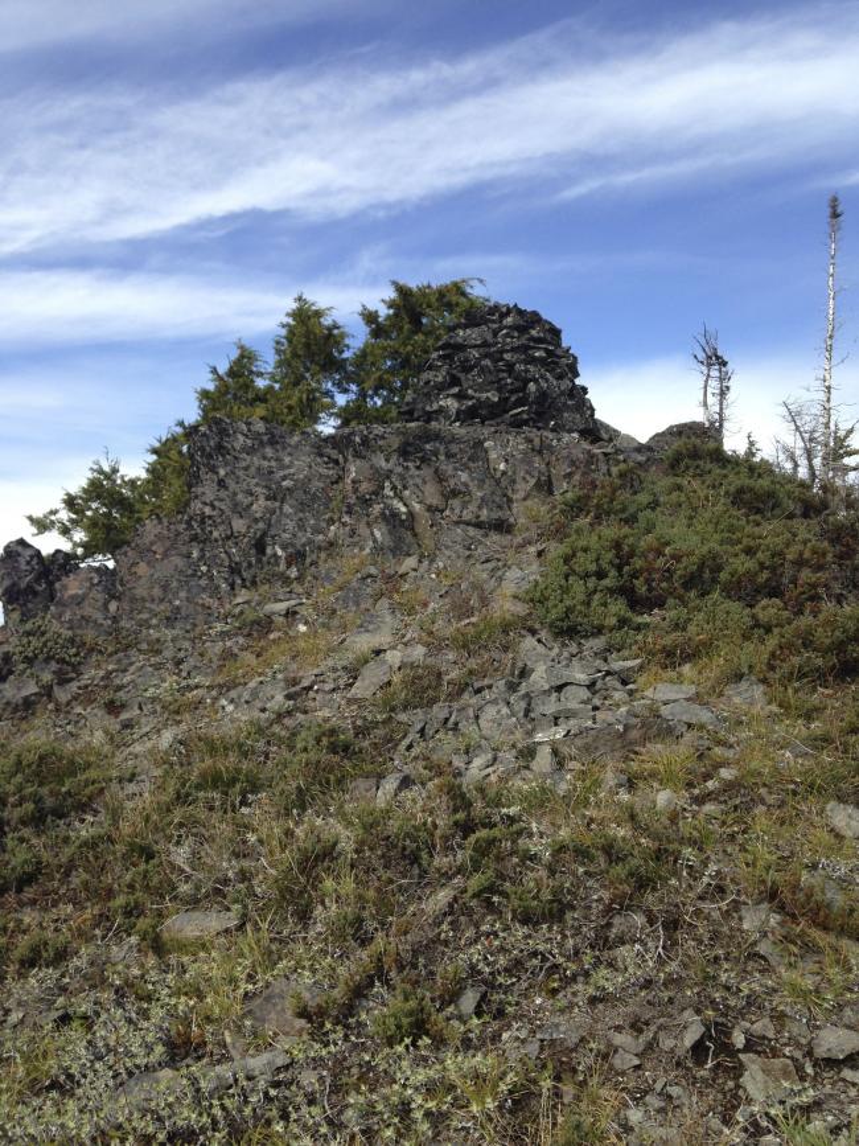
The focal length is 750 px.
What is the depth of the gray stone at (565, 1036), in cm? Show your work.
Opposite edges: (536, 1034), (587, 1034)
True size ~ 33.8 cm
Size in the image = 587 - 536 = 51 px
Depth = focal length * true size / size in the image = 750 * 33.8 / 51 = 497.1 cm
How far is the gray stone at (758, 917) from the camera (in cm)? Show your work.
Opposite edges: (739, 915), (776, 915)
True size ~ 27.3 cm
Size in the image = 776 - 739 = 37 px
Depth = focal length * true size / size in the image = 750 * 27.3 / 37 = 553.4 cm
